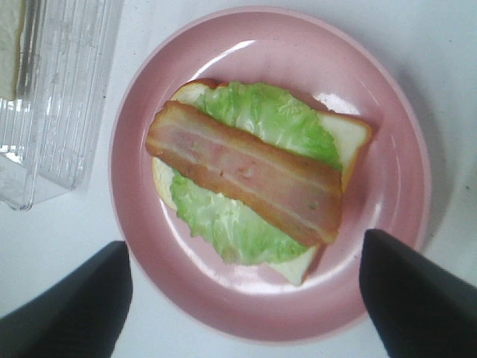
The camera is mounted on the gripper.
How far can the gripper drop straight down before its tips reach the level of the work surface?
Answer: The drop is 134 millimetres.
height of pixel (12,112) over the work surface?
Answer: Its height is 0 millimetres.
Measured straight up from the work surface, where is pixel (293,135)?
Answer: Its height is 31 millimetres.
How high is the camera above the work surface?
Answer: It's 239 millimetres up.
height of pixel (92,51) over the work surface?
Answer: It's 0 millimetres up.
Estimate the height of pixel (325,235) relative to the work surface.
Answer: Its height is 35 millimetres.
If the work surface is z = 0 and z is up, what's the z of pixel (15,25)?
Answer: Its height is 17 millimetres.
